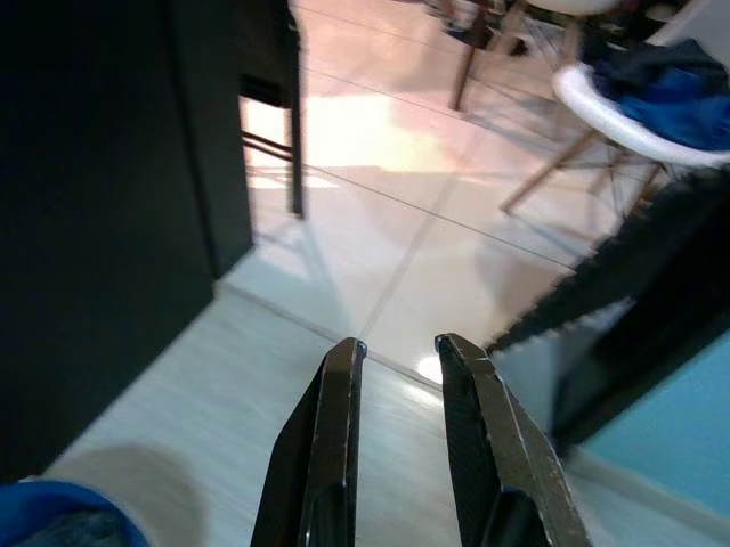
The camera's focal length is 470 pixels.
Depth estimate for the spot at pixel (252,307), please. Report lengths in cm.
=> Roughly 103.5 cm.
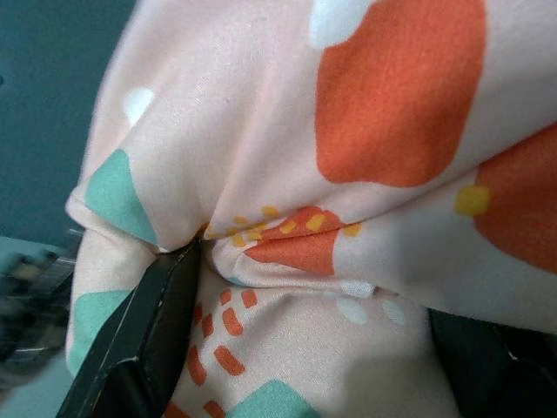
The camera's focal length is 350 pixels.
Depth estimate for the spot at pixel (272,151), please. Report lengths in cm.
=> Roughly 6.7 cm.
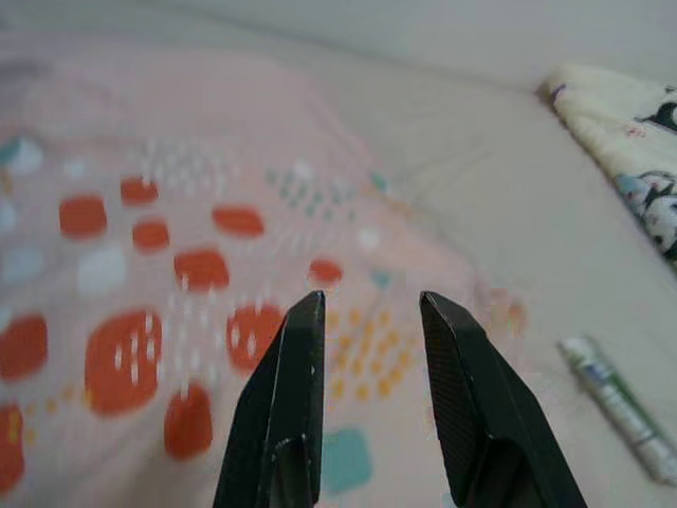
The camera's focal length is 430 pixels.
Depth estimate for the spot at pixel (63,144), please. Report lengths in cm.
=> Roughly 29.1 cm.
